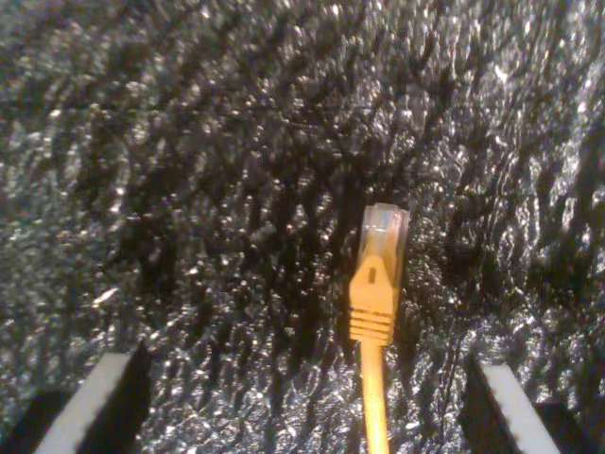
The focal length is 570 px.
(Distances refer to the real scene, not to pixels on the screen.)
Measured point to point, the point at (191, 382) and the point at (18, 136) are 0.082 m apart.
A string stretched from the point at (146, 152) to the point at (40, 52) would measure 0.035 m.
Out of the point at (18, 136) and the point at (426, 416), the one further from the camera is the point at (426, 416).
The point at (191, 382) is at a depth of 0.170 m.
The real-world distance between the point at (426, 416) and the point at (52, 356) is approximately 0.112 m.
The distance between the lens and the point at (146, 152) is 0.151 m.
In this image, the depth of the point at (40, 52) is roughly 0.145 m.
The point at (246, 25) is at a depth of 0.146 m.
